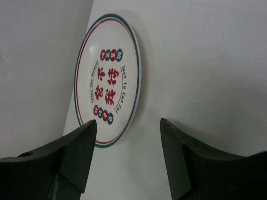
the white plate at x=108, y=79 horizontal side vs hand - left
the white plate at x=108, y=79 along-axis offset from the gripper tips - 0.087 metres
